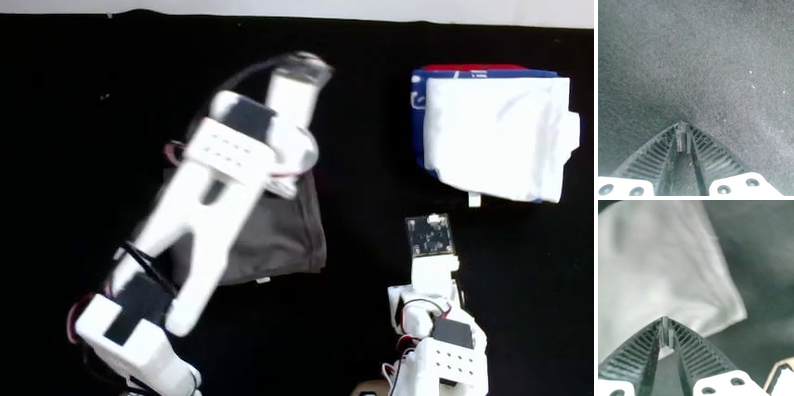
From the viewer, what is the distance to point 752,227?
19.6 cm

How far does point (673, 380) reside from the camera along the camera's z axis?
0.244 m

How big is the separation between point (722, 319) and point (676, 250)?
0.305 ft

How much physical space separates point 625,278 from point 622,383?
0.149 m

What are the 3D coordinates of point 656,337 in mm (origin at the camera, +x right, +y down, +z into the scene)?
(-23, 23, 110)

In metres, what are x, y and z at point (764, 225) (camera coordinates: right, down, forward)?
(0.068, -0.072, 0.197)

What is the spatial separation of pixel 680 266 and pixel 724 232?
5.6 centimetres

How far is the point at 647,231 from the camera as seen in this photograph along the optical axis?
0.639ft

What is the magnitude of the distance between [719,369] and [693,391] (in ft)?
0.055

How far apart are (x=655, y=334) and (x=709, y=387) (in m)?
0.047

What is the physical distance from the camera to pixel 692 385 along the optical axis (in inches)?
3.09

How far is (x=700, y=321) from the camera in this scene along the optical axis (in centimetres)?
22.1

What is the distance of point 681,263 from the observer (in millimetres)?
205

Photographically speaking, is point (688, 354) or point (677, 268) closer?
point (688, 354)

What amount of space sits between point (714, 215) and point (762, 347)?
158 mm

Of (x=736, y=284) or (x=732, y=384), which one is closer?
(x=732, y=384)

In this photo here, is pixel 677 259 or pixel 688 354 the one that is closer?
pixel 688 354

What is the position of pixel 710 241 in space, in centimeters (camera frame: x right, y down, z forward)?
(1.5, -5.9, 20.2)

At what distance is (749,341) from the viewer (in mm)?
233

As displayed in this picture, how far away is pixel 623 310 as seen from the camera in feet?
0.704

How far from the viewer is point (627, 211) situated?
0.621ft
